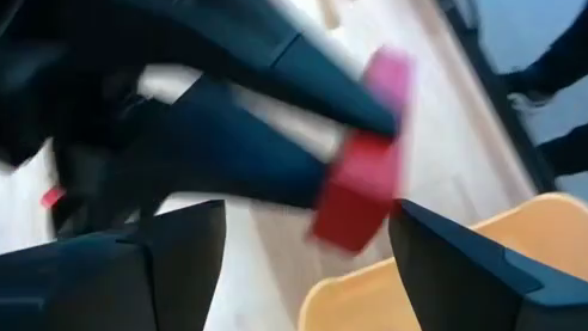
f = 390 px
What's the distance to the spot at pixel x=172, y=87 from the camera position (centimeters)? It's 36.4 centimeters away.
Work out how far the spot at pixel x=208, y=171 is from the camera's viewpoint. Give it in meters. Depth: 0.114 meters.
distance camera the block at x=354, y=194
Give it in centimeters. Roughly 9.0 centimeters.
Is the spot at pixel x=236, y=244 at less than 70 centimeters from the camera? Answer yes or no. Yes.
